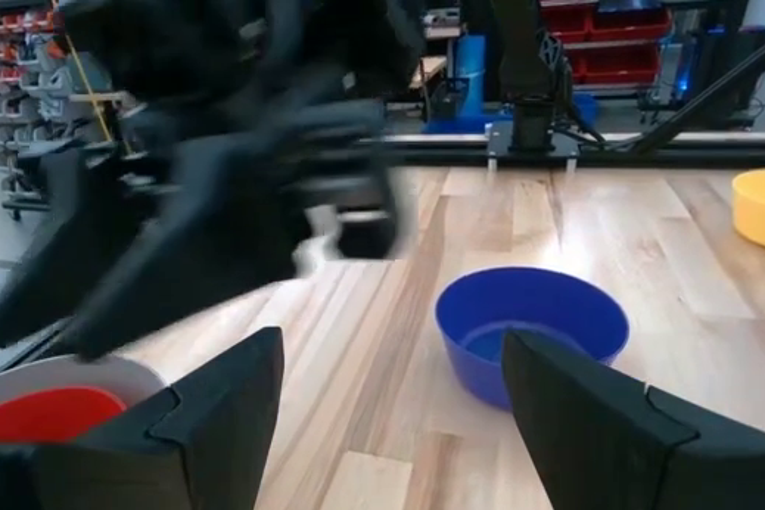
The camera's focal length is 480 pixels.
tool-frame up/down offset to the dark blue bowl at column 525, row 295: down 86 mm
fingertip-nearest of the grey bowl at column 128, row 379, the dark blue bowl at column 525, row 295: grey bowl
